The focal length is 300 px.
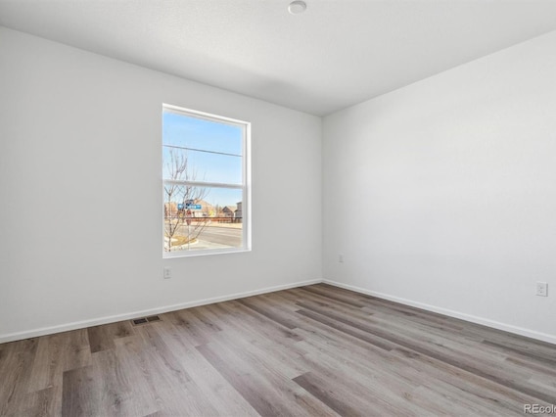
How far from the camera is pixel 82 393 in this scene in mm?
1772

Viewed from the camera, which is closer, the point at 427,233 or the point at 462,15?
the point at 462,15

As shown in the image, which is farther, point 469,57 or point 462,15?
point 469,57

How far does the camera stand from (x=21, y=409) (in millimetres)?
1619

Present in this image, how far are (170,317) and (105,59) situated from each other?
270cm

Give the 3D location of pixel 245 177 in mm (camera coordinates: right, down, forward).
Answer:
(-450, -422, 4033)

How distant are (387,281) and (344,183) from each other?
1507 mm

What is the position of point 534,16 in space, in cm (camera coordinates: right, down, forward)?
(203, -152, 237)

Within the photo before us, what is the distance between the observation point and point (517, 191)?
9.04 ft

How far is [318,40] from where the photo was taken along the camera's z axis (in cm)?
269

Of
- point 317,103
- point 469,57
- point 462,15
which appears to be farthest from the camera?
point 317,103

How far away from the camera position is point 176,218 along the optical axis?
3.45 m

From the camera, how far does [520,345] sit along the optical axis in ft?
8.18

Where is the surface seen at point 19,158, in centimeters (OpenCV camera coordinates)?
(-224, -44, 253)

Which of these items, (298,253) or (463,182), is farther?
(298,253)

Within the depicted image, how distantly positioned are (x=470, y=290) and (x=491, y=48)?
236 cm

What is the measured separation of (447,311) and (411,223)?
40.3 inches

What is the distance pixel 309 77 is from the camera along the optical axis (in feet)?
11.2

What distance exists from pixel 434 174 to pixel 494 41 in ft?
4.36

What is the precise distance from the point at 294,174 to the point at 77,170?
273 centimetres

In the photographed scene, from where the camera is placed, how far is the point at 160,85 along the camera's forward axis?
10.7 ft

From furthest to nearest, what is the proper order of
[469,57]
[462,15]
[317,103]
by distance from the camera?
[317,103] > [469,57] > [462,15]

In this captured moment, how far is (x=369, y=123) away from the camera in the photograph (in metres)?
4.10
